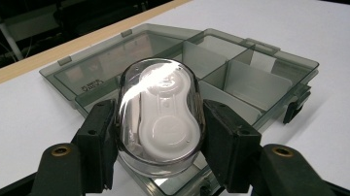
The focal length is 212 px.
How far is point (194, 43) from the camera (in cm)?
26.4
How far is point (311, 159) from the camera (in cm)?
17.3
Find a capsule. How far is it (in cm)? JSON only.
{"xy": [160, 116], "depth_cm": 8.7}
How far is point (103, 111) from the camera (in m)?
0.09
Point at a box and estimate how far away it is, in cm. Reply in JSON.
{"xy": [241, 73], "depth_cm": 20.9}
